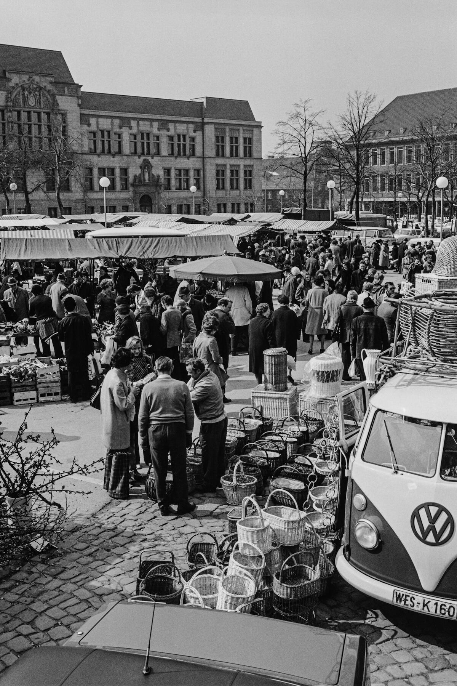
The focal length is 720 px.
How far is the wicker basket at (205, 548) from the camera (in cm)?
632.8
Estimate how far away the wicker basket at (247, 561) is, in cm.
576.2
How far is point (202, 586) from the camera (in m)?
5.637
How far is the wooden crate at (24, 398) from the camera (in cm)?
1203.1
